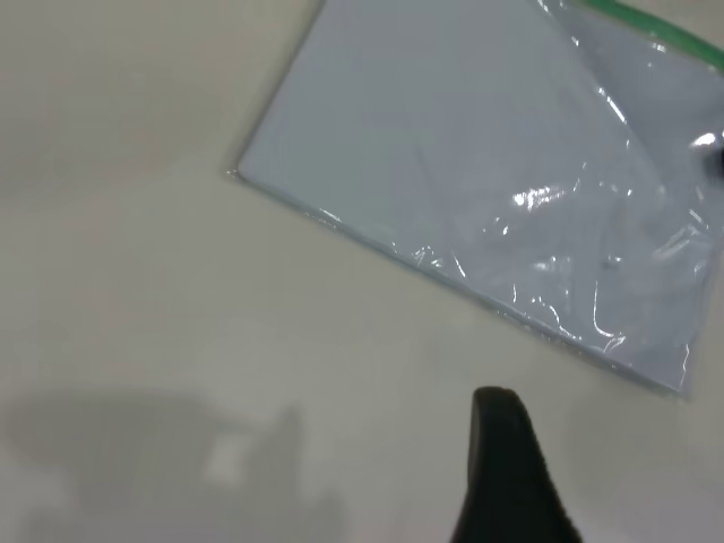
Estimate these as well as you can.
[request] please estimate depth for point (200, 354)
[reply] Somewhere near 36.8 centimetres.
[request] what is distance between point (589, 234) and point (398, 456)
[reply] Looks like 18.7 centimetres.
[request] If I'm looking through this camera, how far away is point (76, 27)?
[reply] Looks like 38.1 centimetres.
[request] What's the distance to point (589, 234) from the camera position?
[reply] It's about 44.4 centimetres away.
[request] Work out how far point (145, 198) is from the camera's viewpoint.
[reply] Maybe 37.5 centimetres.
